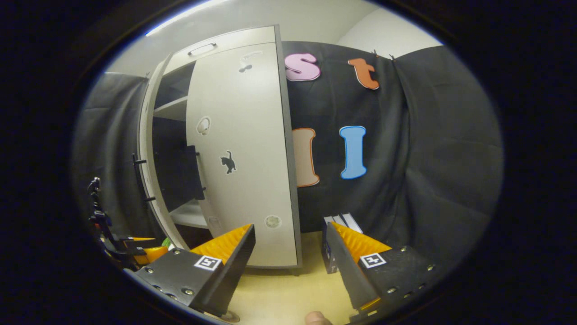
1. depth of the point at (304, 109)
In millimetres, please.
Depth: 658 mm.
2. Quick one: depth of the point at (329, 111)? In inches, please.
It's 25.9 in away.
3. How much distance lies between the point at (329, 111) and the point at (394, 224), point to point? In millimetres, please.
That's roughly 1003 mm.
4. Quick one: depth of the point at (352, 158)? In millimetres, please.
Looks like 718 mm.
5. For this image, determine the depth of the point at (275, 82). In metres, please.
Around 0.288 m.
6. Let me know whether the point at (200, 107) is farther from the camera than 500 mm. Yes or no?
No.
